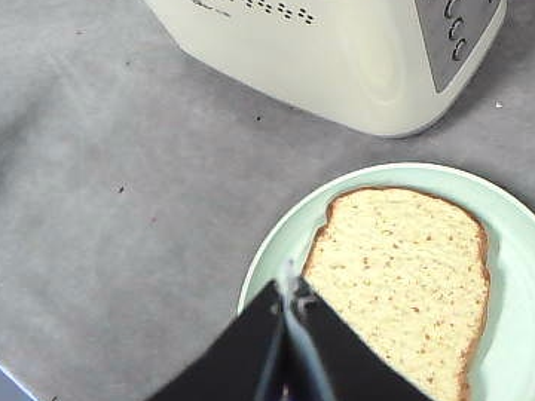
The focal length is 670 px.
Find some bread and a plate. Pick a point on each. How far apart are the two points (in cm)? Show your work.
Bread: pixel (397, 262), depth ≈ 40.6 cm
Plate: pixel (529, 358), depth ≈ 37.7 cm
Difference across the image ≈ 8.5 cm
Depth difference = 40.6 - 37.7 = 2.9 cm
Straight-line distance = √(difference across the image² + depth difference²) = √(8.5² + 2.9²) = 9.0 cm
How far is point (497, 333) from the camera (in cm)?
38.9
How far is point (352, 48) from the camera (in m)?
0.367
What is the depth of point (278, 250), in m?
0.452
